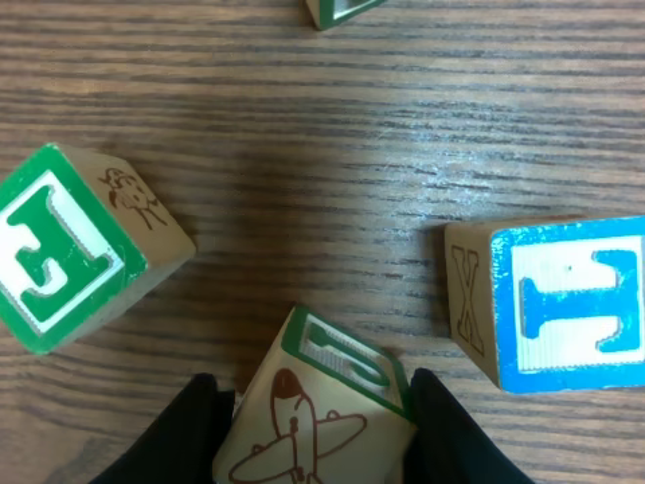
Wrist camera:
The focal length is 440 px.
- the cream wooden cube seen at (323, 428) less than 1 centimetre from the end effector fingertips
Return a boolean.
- false
